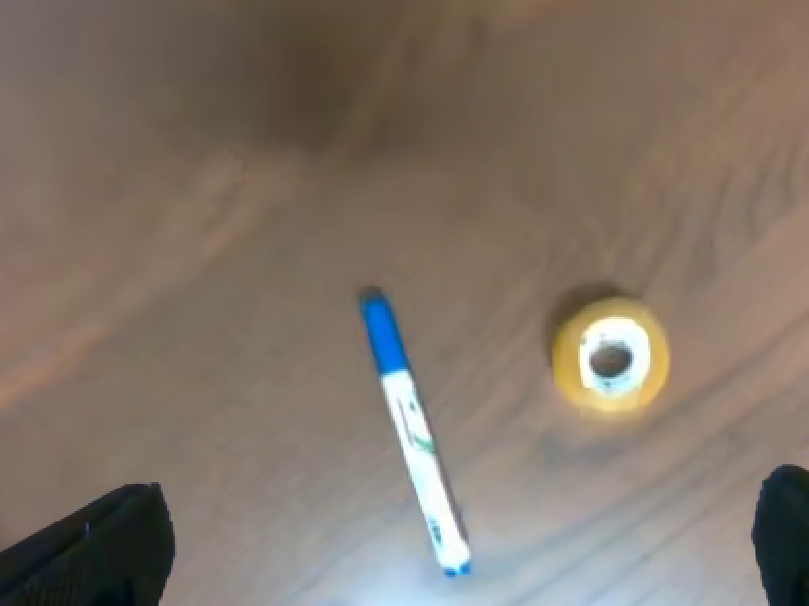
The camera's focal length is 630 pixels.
(1) How far forward until the jaws are level with the marker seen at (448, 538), in inches? Number only.
Solution: 6.3
(2) Teleop check: in the wrist view, should I jog up or down to line up with the marker, and how far, in inches?
Solution: down: 6.4
